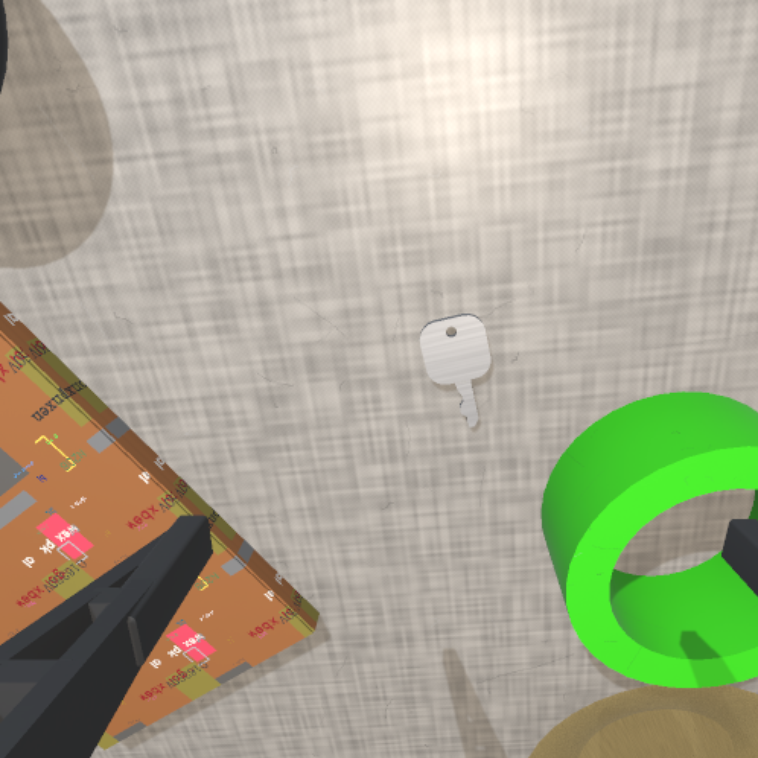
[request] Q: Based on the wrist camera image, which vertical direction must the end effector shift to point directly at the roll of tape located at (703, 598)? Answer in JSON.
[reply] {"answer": "down"}
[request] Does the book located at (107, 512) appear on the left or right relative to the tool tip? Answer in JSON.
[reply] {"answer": "left"}
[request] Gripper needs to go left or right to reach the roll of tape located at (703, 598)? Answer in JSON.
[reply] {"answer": "right"}
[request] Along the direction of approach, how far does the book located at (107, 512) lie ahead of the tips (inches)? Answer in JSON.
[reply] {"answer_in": 4.3}
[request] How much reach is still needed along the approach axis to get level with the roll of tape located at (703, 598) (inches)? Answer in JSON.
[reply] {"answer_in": 4.0}
